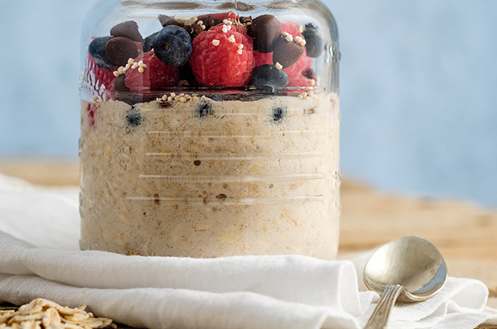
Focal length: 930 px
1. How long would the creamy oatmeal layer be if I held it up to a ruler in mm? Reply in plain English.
86 mm, roughly.
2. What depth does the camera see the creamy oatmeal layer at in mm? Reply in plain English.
About 309 mm from the camera.
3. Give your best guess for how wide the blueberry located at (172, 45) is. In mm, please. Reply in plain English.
14 mm or so.
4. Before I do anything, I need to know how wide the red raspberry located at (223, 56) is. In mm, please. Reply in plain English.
22 mm wide.
